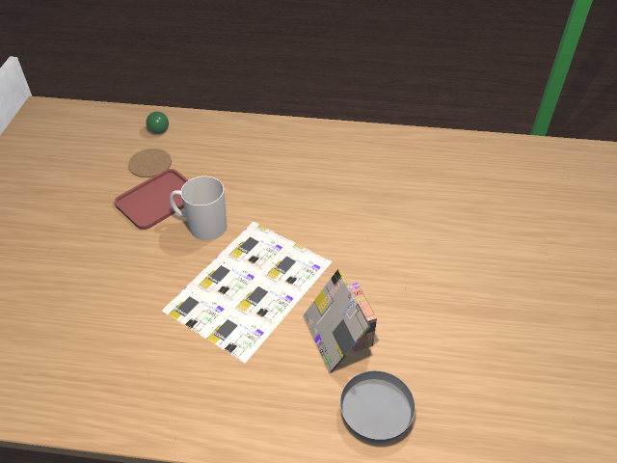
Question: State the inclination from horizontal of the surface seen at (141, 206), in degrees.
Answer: approx. 0°

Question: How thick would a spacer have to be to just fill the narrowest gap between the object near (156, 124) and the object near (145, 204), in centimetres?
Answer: approx. 13.8 centimeters

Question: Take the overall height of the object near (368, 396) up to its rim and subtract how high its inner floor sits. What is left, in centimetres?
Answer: approx. 2.1 centimeters

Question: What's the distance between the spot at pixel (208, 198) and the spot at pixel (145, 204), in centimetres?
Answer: approx. 16.4 centimeters

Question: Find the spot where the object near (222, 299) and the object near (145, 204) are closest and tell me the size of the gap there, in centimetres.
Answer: approx. 14.9 centimeters

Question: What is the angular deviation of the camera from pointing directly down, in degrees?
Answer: approx. 43°

